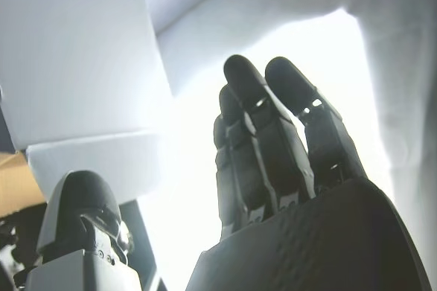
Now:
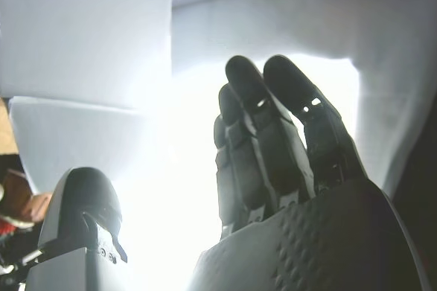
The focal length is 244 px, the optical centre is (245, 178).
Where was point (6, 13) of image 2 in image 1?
[5, 79]
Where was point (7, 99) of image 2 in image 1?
[24, 150]
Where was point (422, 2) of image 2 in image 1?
out of view
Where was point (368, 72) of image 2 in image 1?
[366, 15]
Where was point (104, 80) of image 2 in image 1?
[106, 111]
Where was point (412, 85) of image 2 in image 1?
[424, 11]
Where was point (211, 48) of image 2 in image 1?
[207, 51]
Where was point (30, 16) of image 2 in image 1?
[25, 74]
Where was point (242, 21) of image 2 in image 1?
[228, 15]
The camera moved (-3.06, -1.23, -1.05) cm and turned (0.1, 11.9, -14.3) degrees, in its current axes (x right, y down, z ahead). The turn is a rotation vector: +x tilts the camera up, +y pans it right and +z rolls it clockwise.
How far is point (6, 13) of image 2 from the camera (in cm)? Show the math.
Same point in image 1: (5, 79)
Lens distortion: too large to triangulate
Depth ≈ 13.5 cm
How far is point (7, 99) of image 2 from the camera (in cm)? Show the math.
Same point in image 1: (24, 150)
Lens distortion: too large to triangulate
Depth ≈ 14.2 cm
